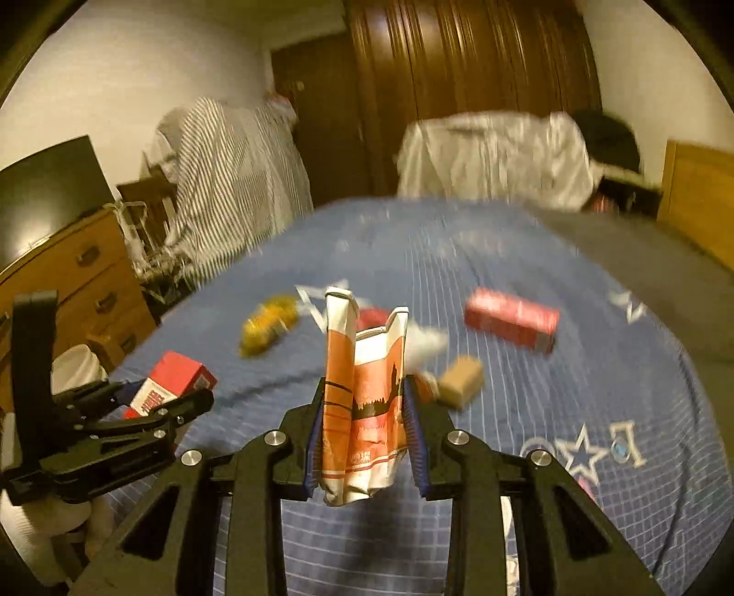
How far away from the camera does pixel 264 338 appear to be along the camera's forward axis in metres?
0.335

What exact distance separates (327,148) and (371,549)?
264.9 centimetres

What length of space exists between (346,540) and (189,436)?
0.186 m

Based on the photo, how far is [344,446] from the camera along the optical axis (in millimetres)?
101

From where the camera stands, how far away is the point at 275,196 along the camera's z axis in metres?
1.571

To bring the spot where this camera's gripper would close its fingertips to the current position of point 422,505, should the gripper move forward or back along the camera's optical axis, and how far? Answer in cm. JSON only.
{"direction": "forward", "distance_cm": 3.4}

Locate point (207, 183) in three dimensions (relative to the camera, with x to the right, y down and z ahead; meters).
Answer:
(-0.773, -0.630, 1.111)

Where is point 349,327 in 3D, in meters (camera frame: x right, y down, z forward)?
(-0.007, 0.005, 0.110)

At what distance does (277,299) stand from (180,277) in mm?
892

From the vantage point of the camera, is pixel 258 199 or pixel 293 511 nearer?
pixel 293 511

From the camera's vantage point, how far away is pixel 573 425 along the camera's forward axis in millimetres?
193

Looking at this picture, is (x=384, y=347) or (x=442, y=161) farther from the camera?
(x=442, y=161)

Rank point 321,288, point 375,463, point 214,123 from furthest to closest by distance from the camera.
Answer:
1. point 214,123
2. point 321,288
3. point 375,463

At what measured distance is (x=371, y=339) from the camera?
0.424ft

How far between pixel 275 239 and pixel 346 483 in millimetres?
804

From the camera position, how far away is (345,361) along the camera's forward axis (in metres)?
0.107

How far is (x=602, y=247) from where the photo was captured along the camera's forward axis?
0.561 metres

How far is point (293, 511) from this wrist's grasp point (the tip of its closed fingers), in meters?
0.122

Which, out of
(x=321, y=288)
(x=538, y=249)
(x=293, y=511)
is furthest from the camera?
(x=538, y=249)

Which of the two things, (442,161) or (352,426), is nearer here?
(352,426)

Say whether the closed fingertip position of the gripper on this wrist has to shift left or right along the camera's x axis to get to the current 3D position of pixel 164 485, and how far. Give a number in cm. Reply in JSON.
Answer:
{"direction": "left", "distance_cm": 5.5}

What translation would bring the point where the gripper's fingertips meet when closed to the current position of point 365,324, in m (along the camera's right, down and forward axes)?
(-0.002, -0.025, 0.144)

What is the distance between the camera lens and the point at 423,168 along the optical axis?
1.255m

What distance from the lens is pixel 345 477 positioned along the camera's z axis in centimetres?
10.1

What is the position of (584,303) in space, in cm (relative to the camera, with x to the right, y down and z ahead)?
(35.4, -1.5, 35.8)

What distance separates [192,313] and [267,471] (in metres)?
0.484

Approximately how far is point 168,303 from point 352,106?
2138 mm
